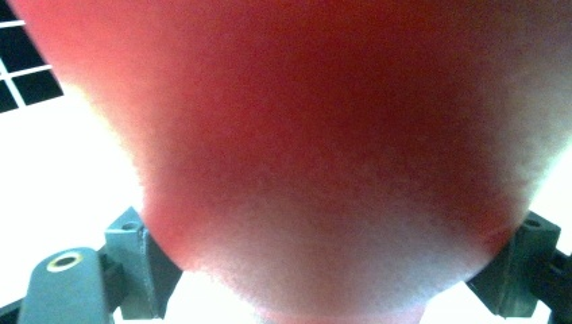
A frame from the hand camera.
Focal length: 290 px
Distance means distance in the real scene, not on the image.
How far does the point at column 513, row 280 sit from the point at column 136, row 278? 9 centimeters
Which is further off, the point at column 516, row 296 or the point at column 547, row 209? the point at column 547, row 209
I want to know how far the point at column 506, row 299 is from the camera. 7 centimeters
Between the point at column 533, row 274 and the point at column 547, row 209, what's the distance? 20 centimeters
camera to the point at column 513, row 280 distance pls 7 centimeters
